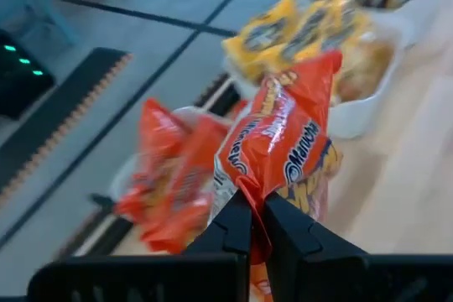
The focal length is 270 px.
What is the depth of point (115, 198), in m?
0.298
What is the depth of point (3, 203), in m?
1.682
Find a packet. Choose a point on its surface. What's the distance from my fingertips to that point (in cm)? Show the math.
Where the fingertips would meet: at (254, 201), depth ≈ 11.0 cm
Packet: at (267, 32), depth ≈ 35.6 cm
Ahead = object depth − fingertip depth = 35.6 − 11.0 = 24.6 cm
Right of the fingertips ≈ 3.9 cm
Down from the fingertips ≈ -17.9 cm
Distance = √(ahead² + right² + down²) = √(24.6² + 3.9² + (-17.9)²) = 30.7 cm
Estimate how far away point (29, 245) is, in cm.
147.0
